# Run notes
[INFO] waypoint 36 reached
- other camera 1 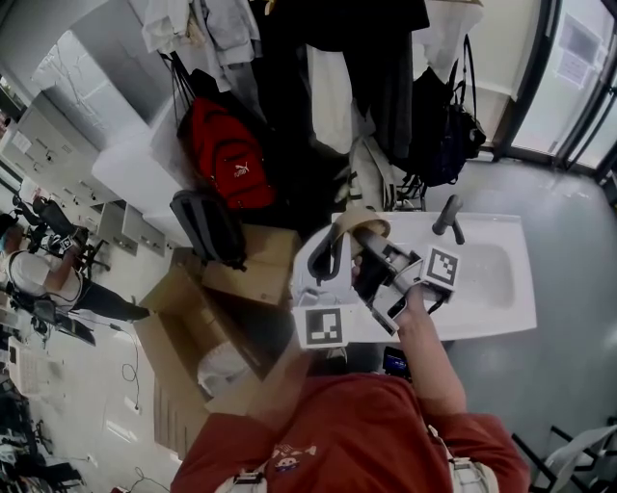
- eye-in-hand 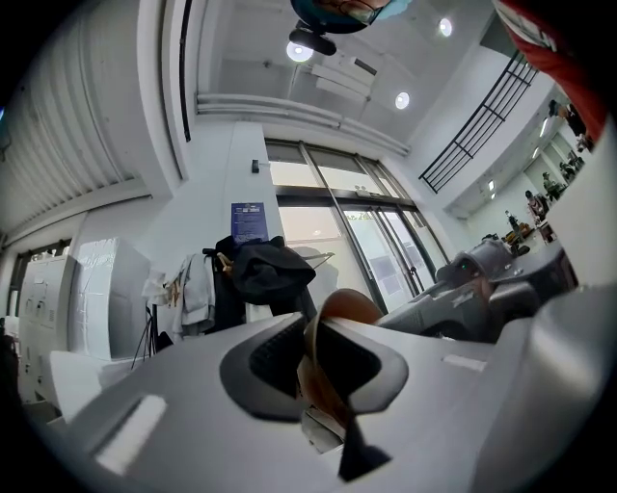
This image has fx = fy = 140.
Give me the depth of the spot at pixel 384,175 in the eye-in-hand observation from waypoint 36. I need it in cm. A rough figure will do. 384 centimetres
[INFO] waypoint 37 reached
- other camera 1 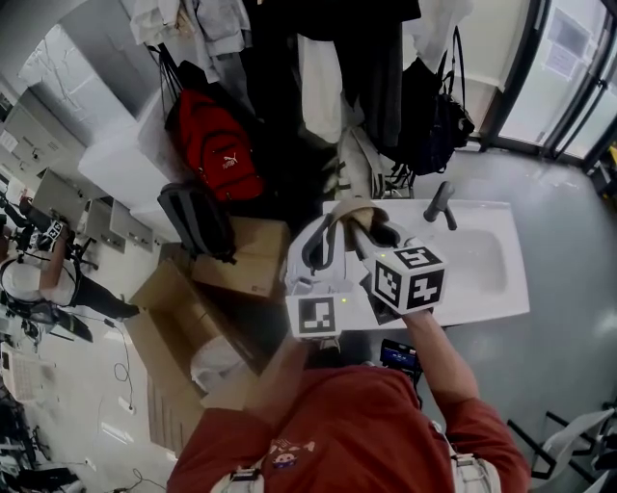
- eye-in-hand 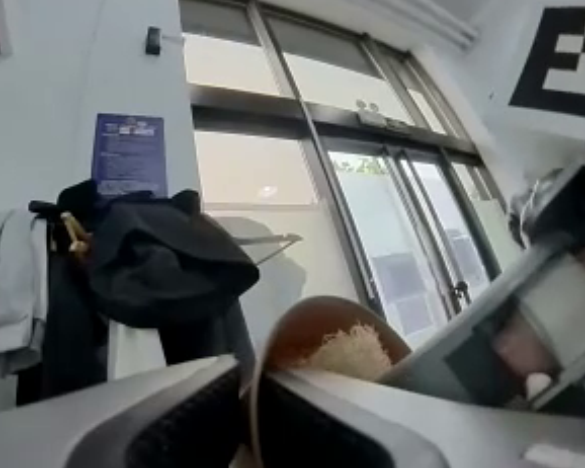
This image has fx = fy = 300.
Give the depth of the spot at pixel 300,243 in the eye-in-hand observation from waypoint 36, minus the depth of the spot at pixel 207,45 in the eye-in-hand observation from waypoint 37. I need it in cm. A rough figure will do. -50 centimetres
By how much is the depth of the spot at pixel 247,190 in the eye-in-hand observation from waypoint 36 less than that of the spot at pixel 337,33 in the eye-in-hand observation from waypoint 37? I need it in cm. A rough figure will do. 218 centimetres
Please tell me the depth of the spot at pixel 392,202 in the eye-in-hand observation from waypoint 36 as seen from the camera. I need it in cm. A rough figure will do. 279 centimetres
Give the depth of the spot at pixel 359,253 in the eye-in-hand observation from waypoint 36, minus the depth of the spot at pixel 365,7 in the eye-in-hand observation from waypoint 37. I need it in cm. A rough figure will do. -169 centimetres
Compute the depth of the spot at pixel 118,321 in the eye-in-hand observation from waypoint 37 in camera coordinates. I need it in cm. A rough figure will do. 52 centimetres
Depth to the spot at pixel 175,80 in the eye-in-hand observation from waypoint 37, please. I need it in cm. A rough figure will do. 142 centimetres
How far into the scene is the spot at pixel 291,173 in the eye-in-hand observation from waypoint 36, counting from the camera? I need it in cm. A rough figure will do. 238 centimetres
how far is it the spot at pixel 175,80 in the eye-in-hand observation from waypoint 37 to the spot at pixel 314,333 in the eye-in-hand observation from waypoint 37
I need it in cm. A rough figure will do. 166 centimetres
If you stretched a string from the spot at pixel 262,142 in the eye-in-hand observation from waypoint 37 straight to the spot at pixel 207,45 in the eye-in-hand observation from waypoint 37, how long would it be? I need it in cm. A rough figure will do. 110 centimetres
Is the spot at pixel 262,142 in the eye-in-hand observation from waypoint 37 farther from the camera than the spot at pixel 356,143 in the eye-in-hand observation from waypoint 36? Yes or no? No
